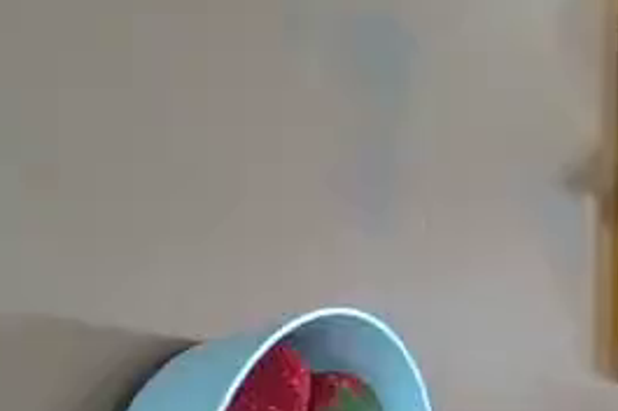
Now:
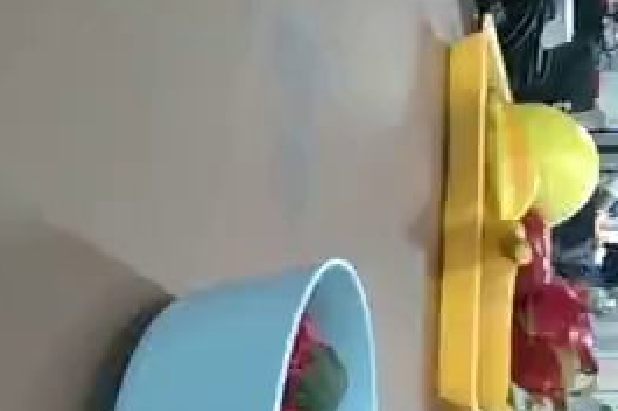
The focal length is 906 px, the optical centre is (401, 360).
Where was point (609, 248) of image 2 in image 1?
out of view
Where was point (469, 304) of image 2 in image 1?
out of view
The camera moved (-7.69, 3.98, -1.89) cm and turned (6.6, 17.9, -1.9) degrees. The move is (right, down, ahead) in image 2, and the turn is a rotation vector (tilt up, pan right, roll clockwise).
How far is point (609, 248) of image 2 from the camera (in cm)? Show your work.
Match in image 1: out of view, so can't triangulate
Depth by eye ≈ 633.5 cm
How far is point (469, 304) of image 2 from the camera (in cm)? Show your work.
Match in image 1: out of view, so can't triangulate
Depth by eye ≈ 65.8 cm
